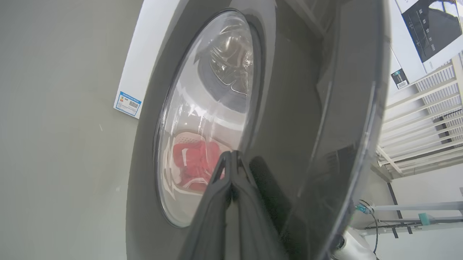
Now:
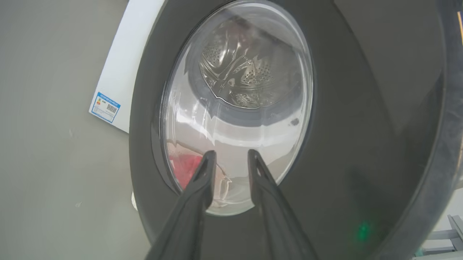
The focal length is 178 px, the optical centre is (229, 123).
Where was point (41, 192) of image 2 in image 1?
[88, 181]
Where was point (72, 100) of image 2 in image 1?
[98, 99]
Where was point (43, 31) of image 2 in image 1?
[60, 34]
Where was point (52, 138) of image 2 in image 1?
[88, 135]
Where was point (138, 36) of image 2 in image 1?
[149, 42]
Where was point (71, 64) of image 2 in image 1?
[91, 63]
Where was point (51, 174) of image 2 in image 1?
[93, 166]
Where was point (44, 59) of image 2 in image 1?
[67, 62]
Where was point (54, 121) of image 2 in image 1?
[87, 120]
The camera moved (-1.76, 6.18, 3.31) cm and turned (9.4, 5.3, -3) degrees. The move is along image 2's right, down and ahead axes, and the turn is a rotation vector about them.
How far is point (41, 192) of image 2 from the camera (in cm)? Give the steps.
Same point in image 1: (88, 181)
Lens distortion: too large to triangulate
Estimated depth: about 41.3 cm
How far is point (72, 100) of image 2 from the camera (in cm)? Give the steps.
Same point in image 1: (98, 99)
Lens distortion: small
Corrected for the turn = (98, 99) rotated by (-9.4, -5.3, 3) degrees = (73, 120)
Disparity in y = 120 - 100 = 20 px
Pixels from centre = 120 - 123 = -3 px
Depth = (focal length * move down - pixels from centre * move ahead) / disparity = (178 * 6.18 - (-3) * 3.31) / 20 = (1100.04 - (-9.93)) / 20 = 1109.97 / 20 = 55.5 cm
